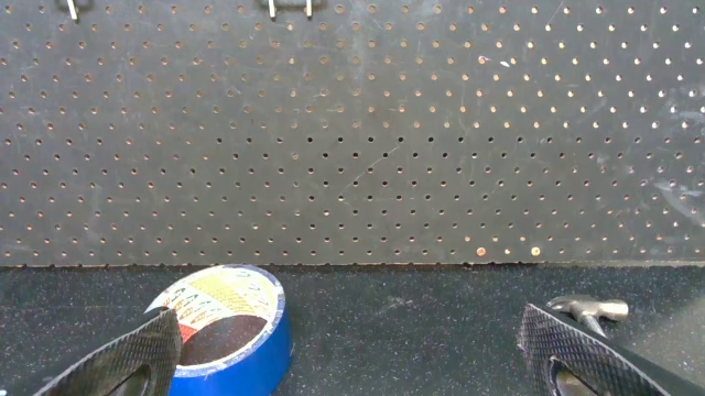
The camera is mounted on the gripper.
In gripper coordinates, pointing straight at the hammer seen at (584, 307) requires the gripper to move down.
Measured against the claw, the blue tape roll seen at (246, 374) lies left.
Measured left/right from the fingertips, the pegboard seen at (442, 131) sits 0.072 m right.
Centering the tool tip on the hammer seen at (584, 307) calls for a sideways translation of 0.176 m right.
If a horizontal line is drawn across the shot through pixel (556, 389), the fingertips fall above it.
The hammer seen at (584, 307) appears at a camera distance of 0.274 m.
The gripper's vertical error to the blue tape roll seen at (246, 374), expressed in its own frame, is 0.115 m down.
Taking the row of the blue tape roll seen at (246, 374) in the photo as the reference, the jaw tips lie above it.
